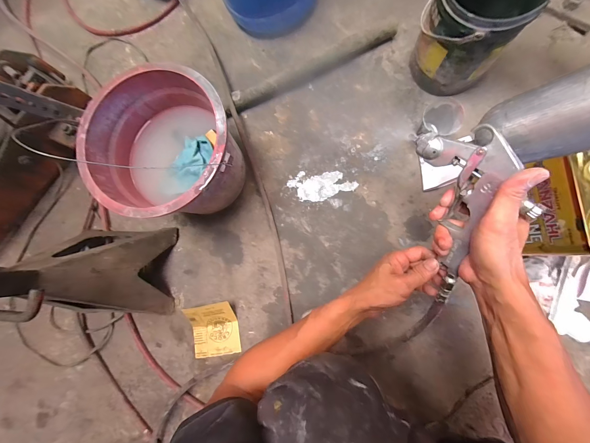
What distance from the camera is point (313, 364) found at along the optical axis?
0.238m

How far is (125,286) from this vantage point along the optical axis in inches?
20.46

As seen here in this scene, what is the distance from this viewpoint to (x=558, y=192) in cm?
33.8

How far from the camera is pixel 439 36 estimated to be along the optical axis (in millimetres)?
461

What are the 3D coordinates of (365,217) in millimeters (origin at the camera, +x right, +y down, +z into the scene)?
(167, -9, 588)

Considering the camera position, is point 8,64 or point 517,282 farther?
point 8,64

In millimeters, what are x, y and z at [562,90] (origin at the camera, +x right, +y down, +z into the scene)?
(241, -118, 225)

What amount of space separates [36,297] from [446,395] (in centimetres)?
77.1

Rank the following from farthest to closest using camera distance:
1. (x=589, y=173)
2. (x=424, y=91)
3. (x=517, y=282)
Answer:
(x=424, y=91), (x=589, y=173), (x=517, y=282)

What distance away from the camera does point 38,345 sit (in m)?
0.685

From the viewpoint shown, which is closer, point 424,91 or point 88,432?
point 424,91

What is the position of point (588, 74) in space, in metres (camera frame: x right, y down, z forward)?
(0.252, -0.127, 0.214)

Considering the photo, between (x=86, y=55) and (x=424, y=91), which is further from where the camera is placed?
(x=86, y=55)

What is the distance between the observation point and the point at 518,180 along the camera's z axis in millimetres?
221

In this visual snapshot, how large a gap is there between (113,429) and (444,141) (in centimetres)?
95.1

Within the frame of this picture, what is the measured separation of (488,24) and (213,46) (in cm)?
61.7

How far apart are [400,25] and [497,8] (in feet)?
0.638

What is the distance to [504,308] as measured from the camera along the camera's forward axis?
0.826ft

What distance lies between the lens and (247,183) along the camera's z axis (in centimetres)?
63.1

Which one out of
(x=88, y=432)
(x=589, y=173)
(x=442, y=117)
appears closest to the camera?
(x=589, y=173)

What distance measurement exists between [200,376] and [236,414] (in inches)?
15.62

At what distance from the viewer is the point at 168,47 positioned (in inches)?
27.82

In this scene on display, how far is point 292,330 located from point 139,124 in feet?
1.651
